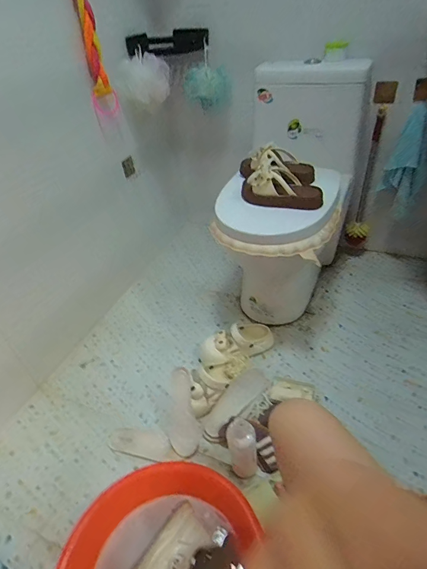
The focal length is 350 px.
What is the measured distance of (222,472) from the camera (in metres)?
0.85

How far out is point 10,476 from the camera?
0.87m

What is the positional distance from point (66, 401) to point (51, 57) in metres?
1.01

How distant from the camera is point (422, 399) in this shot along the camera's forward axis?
0.94 m

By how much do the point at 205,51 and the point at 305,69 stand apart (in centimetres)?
39.6

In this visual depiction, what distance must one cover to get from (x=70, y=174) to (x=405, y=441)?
4.270 ft

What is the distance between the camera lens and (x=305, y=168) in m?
1.01

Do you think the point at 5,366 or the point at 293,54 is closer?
the point at 5,366

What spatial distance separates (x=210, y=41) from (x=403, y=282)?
108.8cm

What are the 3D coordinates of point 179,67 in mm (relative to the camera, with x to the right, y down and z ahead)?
(-123, -796, 1279)

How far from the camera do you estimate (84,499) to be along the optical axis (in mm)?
816

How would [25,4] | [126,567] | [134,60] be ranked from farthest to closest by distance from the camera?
[134,60] > [25,4] > [126,567]

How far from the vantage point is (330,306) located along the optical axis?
1.22 m

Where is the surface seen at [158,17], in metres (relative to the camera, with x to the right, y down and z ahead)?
(-0.202, -0.974, 1.269)

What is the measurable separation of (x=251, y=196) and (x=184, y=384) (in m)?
0.57

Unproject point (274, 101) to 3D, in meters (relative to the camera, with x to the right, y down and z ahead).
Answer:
(0.196, -0.585, 1.110)

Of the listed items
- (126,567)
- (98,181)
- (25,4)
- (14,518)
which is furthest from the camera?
(98,181)

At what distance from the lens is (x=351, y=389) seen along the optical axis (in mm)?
979

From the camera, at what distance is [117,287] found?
4.516ft

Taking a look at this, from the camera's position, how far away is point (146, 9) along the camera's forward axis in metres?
1.26

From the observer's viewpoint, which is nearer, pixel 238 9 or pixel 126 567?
pixel 126 567

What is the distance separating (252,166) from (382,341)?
0.69m

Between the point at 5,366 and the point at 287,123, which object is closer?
the point at 5,366
